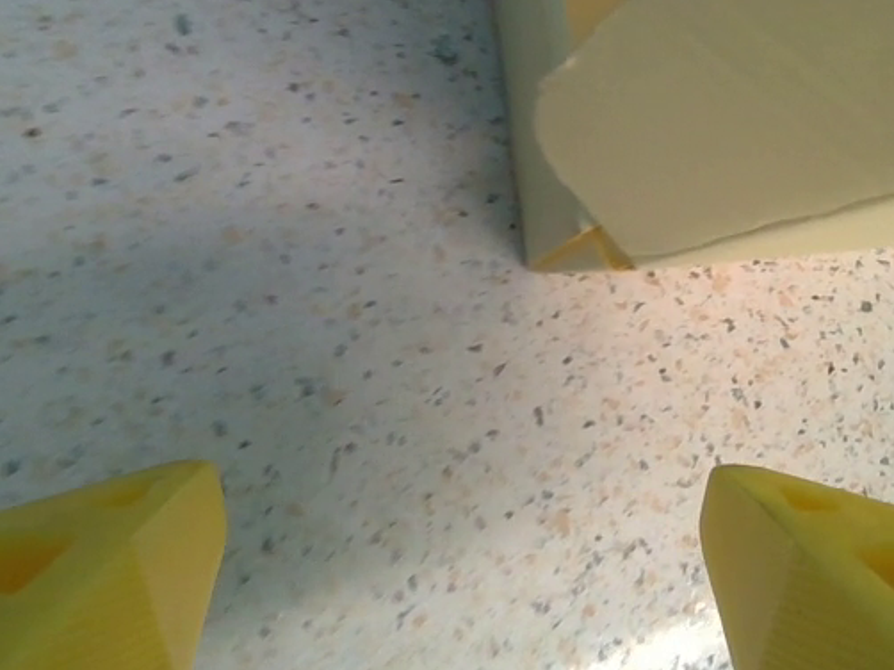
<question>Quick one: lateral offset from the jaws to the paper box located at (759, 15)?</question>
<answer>0.030 meters to the right</answer>
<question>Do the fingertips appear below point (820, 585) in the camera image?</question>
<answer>no</answer>
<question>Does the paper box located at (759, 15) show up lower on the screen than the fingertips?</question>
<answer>no</answer>
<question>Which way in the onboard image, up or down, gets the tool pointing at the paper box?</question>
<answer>up</answer>
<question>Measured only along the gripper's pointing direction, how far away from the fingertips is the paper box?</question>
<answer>0.007 meters</answer>
